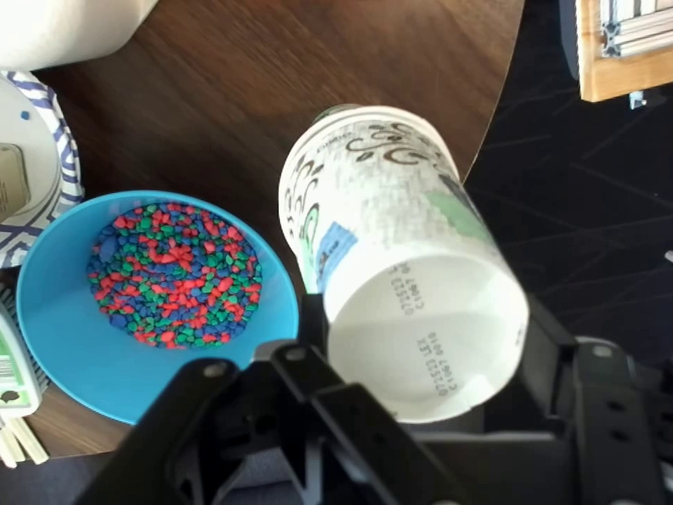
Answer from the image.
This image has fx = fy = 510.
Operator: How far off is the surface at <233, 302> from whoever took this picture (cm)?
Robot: roughly 37.9 centimeters
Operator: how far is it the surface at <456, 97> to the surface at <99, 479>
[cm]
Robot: roughly 32.1 centimeters
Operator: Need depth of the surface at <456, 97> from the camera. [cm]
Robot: roughly 34.7 centimeters
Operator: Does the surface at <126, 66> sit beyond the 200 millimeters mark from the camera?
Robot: yes
